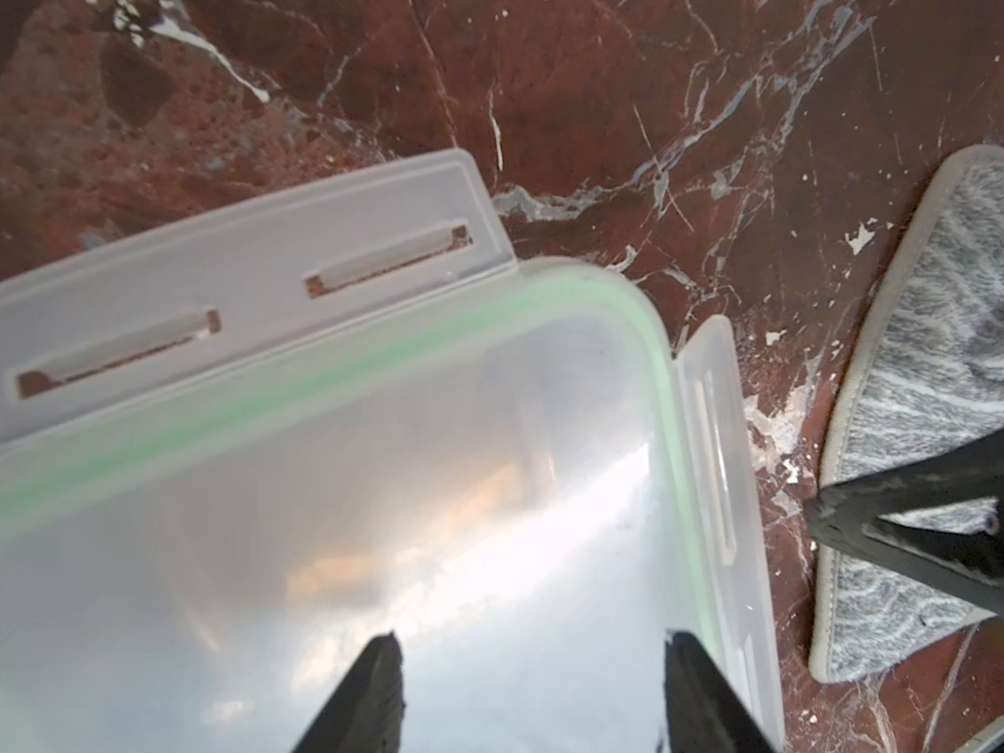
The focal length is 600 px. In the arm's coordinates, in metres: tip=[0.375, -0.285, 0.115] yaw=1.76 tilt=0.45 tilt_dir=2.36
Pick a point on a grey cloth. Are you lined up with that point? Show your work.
Grey cloth: at (993, 337)
Going straight down, the gripper lands at: (418, 434)
Offset right in the picture ≈ 0.241 m
Offset up in the picture ≈ 0.012 m
Picture right, in the arm's axes = (cos(yaw), sin(yaw)) = (cos(1.76), sin(1.76)) = (-0.188, 0.982)
Picture up, in the arm's axes = (-sin(yaw), cos(yaw)) = (-0.982, -0.188)
Move = offset right × picture right + offset up × picture up = 0.241 × (-0.188, 0.982) + 0.012 × (-0.982, -0.188) = (-0.057, 0.234) m
Target = tip + move = (0.375, -0.285) + (-0.057, 0.234) = (0.318, -0.051) m
Distance to move = √((-0.057)² + 0.234²) = 0.241 m
Lined up (within 0.02 m)? 0.241 ≥ 0.02, so no
